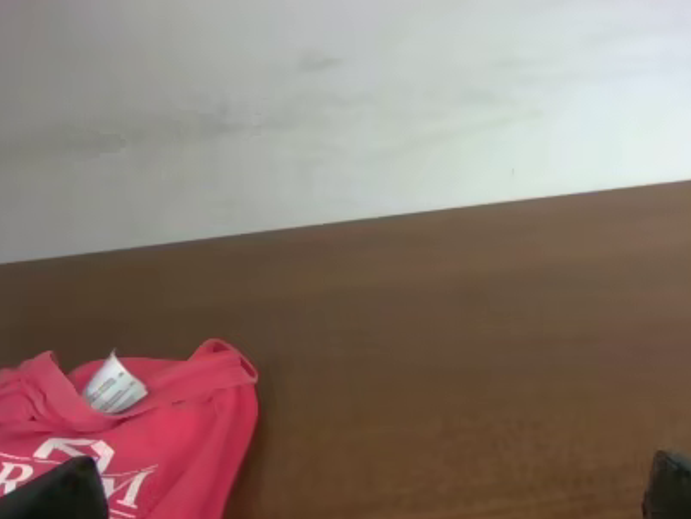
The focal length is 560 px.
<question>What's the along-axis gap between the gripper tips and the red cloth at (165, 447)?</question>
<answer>6.5 in</answer>
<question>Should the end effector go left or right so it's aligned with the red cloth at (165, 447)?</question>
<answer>left</answer>
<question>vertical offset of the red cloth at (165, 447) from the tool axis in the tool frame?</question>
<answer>down: 5.6 in</answer>
